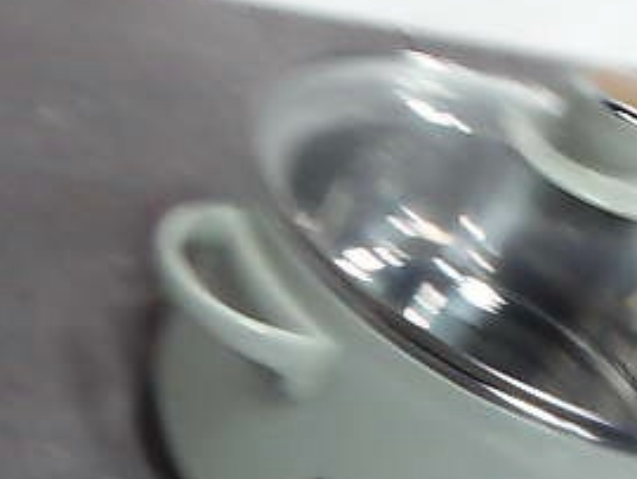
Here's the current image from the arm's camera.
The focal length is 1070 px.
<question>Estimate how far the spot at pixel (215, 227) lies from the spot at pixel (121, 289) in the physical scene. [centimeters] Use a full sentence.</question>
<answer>The spot at pixel (121, 289) and the spot at pixel (215, 227) are 16.1 cm apart.</answer>
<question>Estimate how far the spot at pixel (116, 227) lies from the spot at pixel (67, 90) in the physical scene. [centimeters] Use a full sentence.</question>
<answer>The spot at pixel (67, 90) and the spot at pixel (116, 227) are 13.4 cm apart.</answer>
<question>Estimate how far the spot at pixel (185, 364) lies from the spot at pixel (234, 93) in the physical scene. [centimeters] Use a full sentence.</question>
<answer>The spot at pixel (234, 93) and the spot at pixel (185, 364) are 35.4 cm apart.</answer>
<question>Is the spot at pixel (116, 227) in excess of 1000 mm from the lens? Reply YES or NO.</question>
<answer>NO</answer>
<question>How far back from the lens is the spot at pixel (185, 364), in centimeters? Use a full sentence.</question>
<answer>The distance from the camera to the spot at pixel (185, 364) is 38.1 cm.</answer>
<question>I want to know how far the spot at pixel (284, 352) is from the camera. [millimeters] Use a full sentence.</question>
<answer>From where the picture was taken, the spot at pixel (284, 352) is about 313 mm away.</answer>
